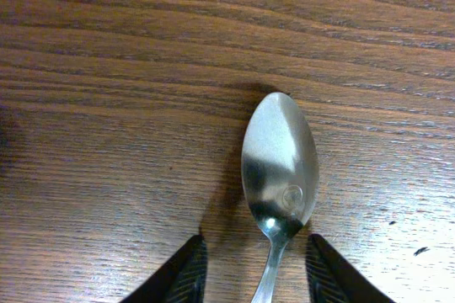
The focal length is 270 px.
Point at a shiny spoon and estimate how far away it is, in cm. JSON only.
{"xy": [279, 158], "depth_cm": 8.2}
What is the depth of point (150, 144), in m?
0.087
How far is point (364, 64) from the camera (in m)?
0.082
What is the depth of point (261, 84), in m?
0.083
